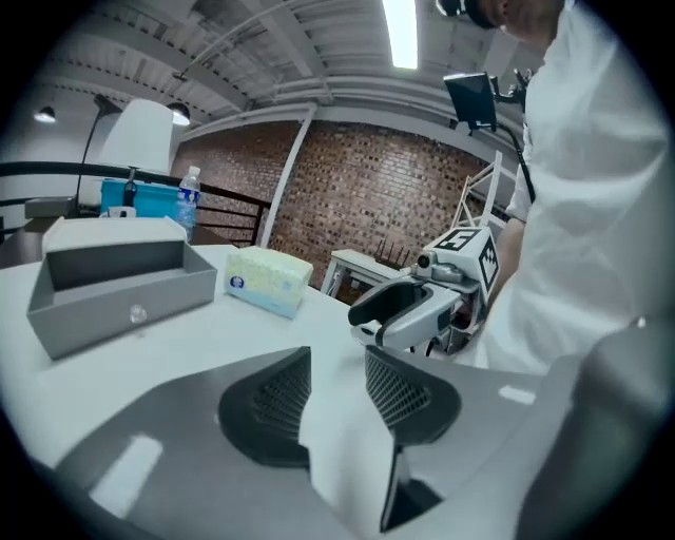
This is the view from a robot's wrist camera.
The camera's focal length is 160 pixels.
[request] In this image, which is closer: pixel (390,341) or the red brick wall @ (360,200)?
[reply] pixel (390,341)
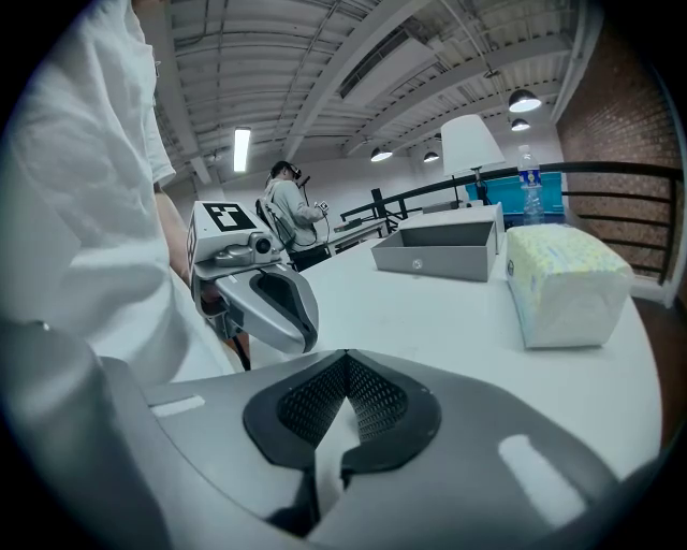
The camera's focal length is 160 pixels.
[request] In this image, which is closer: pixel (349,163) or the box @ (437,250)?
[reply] the box @ (437,250)
